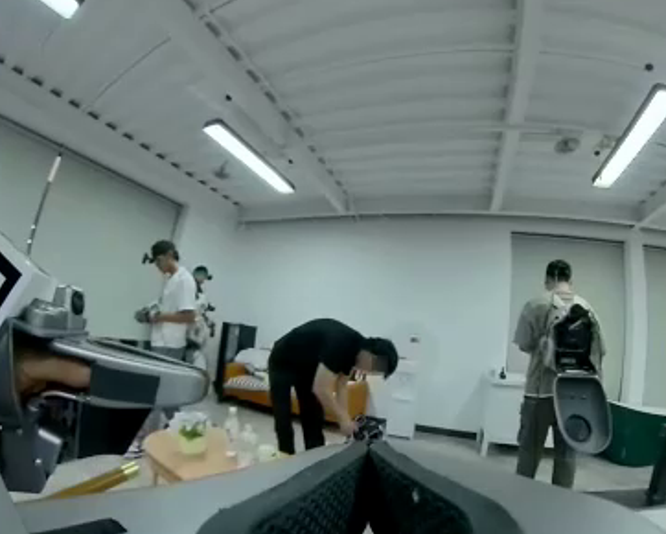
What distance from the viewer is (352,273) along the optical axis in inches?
142.66

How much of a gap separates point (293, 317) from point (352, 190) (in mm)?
1869

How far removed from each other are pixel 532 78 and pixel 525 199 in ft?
6.20

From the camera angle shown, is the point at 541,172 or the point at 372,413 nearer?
the point at 541,172

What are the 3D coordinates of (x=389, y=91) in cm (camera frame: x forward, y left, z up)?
(196.2, -38.9, 134.7)

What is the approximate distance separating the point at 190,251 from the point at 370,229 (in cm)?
252.8

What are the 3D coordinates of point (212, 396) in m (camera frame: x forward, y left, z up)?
(3.344, 1.643, -1.663)

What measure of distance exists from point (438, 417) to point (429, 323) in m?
1.10

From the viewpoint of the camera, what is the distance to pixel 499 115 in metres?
1.88

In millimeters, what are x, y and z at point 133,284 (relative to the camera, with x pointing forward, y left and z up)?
(3241, 2552, -149)

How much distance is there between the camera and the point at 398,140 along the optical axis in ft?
8.24

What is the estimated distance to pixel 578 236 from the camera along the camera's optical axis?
2648 mm

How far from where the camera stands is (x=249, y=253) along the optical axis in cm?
443.7

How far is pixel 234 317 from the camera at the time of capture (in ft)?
13.93

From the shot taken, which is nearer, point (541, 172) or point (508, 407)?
point (508, 407)

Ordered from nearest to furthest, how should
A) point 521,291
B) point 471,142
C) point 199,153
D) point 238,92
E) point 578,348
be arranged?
point 578,348, point 238,92, point 471,142, point 521,291, point 199,153

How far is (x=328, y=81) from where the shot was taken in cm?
198.0

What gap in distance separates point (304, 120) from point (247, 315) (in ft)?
9.35

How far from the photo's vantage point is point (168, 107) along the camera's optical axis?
2.38m

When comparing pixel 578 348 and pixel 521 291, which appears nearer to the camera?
pixel 578 348

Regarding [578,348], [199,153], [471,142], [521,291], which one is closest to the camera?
[578,348]

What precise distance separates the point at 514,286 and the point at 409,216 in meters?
1.57

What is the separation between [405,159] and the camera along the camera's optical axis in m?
2.75
